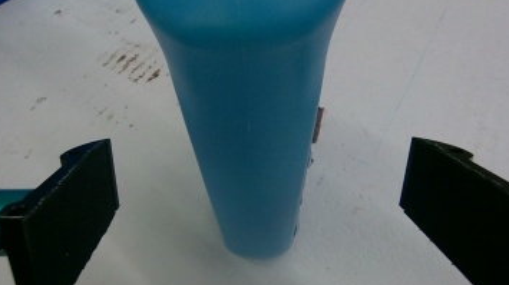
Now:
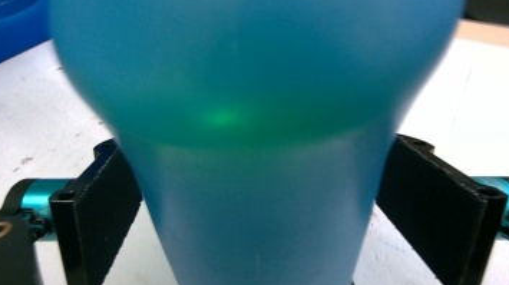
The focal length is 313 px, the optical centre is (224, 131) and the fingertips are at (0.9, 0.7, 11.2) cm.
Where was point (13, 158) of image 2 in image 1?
[29, 98]
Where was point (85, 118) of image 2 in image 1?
[89, 60]
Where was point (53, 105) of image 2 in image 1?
[57, 48]
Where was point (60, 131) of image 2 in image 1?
[68, 72]
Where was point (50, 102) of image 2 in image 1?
[54, 46]
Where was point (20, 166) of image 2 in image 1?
[36, 105]
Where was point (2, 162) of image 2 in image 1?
[19, 102]
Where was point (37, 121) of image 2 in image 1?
[45, 63]
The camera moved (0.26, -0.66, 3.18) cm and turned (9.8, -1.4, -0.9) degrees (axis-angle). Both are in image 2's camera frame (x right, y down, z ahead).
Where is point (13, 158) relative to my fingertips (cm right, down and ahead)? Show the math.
Match in image 1: (29, 98)
Lens distortion: small
Without the rotation = (29, 98) rotated by (-9.8, 1.4, 0.9) degrees = (40, 149)
Shift in x = 40 - 13 = 27 px
Pixels from centre = 40 - 224 = -184 px
Depth = (focal length * move right - pixels from centre * move ahead) / shift = (313 * 0.26 - (-184) * 3.18) / 27 = (81.38 - (-585.12)) / 27 = 666.5 / 27 = 24.7 cm
Right of the camera: about -16.8 cm
Down from the camera: about 2.2 cm
From the fingertips = (right, down, depth) - fingertips = (-16.8, 2.2, 24.7) - (0.9, 0.7, 11.2) = (-17.7, 1.5, 13.5) cm
If I closed now, would that point be between the fingertips? no
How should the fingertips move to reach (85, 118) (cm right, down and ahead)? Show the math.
Match in image 1: (89, 60)
Lens distortion: small
Without the rotation = (89, 60) rotated by (-9.8, 1.4, 0.9) degrees = (102, 113)
Shift in x = 102 - 85 = 17 px
Pixels from centre = 102 - 224 = -122 px
Depth = (focal length * move right - pixels from centre * move ahead) / shift = (313 * 0.26 - (-122) * 3.18) / 17 = (81.38 - (-387.96)) / 17 = 469.34 / 17 = 27.6 cm
Right of the camera: about -12.4 cm
Down from the camera: about -1.2 cm
From the fingertips = (right, down, depth) - fingertips = (-12.4, -1.2, 27.6) - (0.9, 0.7, 11.2) = (-13.3, -1.9, 16.4) cm
If I closed now, would that point be between the fingertips? no
